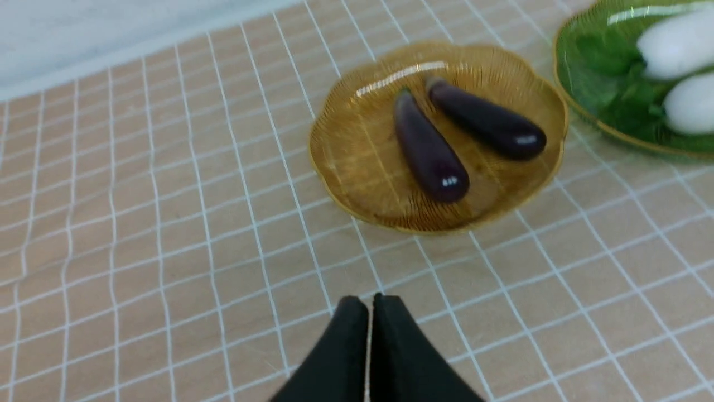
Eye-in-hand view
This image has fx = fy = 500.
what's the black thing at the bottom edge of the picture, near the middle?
it looks like the tip of the robot's gripper.
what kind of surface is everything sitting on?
it's a flat surface covered with a tan cloth with a white grid pattern.
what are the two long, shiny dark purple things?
eggplants
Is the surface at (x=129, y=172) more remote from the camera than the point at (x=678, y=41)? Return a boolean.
true
